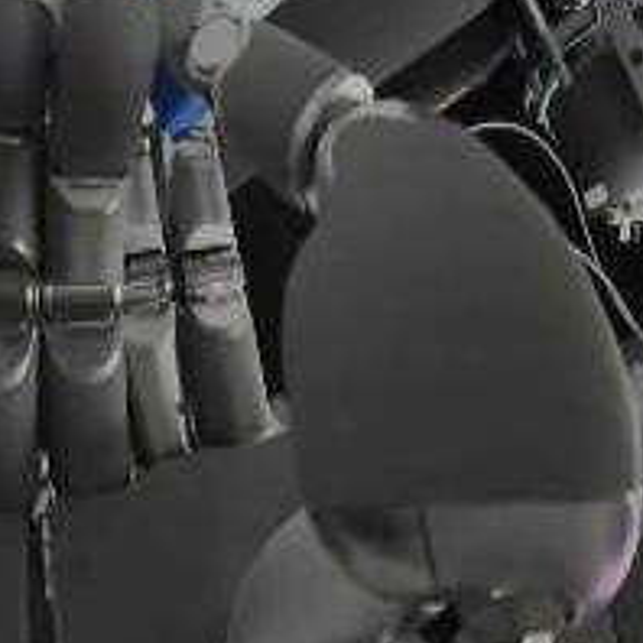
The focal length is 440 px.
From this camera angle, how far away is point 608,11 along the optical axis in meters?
0.808

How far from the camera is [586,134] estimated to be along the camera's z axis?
3.215ft

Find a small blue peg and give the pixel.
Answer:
[176, 86]

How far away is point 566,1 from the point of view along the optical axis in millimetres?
1404

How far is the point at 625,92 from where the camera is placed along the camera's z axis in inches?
34.40

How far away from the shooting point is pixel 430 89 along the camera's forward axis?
119.1 cm

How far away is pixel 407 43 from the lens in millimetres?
427
